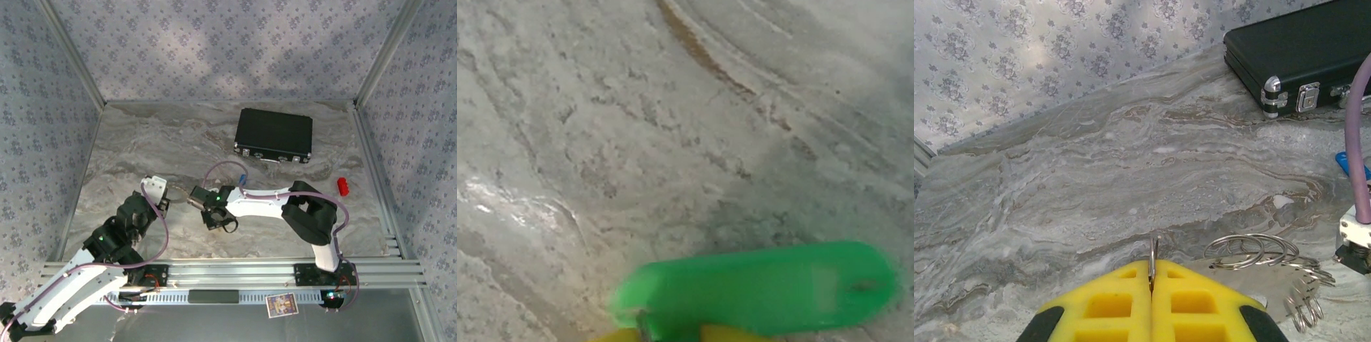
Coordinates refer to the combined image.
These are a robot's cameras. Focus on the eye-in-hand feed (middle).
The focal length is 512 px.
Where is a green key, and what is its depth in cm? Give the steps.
Location: (759, 289)
Edges: (610, 308), (897, 278)
Size in the image = √((897 − 610)² + (308 − 278)²) = 289 px
Actual size ≈ 5.2 cm
Distance = focal length × actual size / size in the image = 512 × 5.2 / 289 = 9.2 cm
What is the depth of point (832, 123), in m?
0.09
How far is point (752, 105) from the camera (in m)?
0.09
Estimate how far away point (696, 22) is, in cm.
8.3
